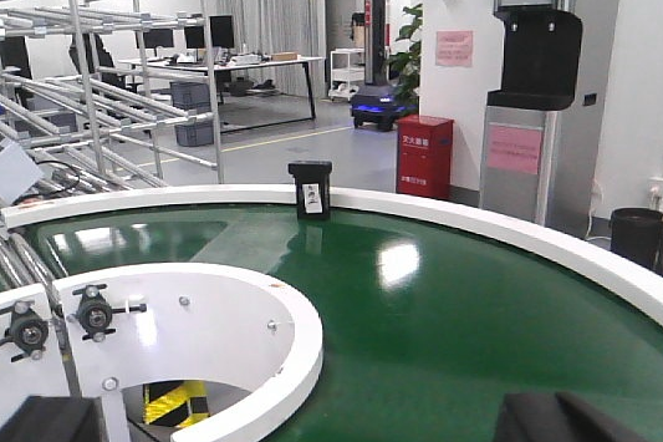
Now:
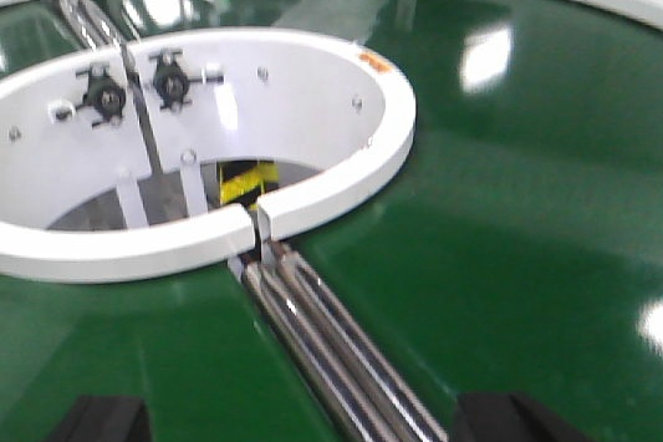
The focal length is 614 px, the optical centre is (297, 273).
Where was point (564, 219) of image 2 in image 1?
[465, 436]
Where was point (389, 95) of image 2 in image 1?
[298, 321]
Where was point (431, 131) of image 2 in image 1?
[339, 351]
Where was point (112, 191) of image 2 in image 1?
hidden
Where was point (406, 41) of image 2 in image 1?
[314, 268]
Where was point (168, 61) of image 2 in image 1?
[92, 294]
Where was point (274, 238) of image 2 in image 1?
out of view
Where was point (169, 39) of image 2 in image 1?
[94, 274]
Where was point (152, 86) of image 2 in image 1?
[75, 318]
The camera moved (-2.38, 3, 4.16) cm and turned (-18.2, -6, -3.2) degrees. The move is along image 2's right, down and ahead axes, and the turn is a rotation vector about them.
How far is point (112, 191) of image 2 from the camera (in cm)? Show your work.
Match in image 1: hidden, so can't triangulate
Depth ≈ 113.1 cm
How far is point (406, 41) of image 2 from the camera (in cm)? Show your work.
Match in image 1: (314, 268)
Lens distortion: small
Without the rotation = (314, 268) rotated by (18.2, 6, 3.2) degrees = (388, 67)
Disparity in y = 67 - 41 = 26 px
Pixels from centre = 67 - 273 = -206 px
Depth = (focal length × move down - pixels from centre × move ahead) / disparity = (614 × 3 - (-206) × 4.16) / 26 = (1842 - (-856.96)) / 26 = 2698.96 / 26 = 103.8 cm
